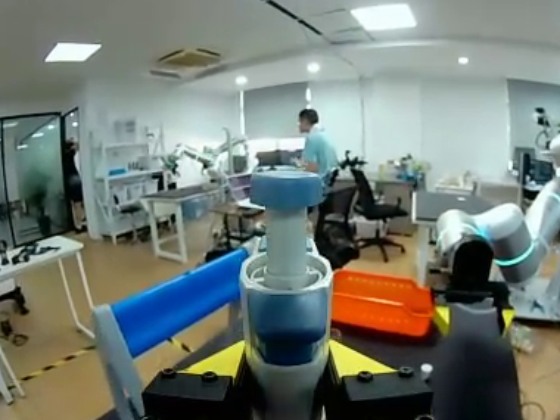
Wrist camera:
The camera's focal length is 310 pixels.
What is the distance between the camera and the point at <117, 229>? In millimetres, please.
approx. 4257 mm
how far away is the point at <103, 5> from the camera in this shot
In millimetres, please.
approx. 2015 mm
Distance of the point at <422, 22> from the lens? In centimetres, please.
approx. 274 cm
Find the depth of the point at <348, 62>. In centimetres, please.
approx. 440 cm
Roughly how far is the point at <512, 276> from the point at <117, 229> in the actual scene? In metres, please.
approx. 4.76 m
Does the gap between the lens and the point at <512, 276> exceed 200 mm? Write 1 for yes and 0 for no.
1
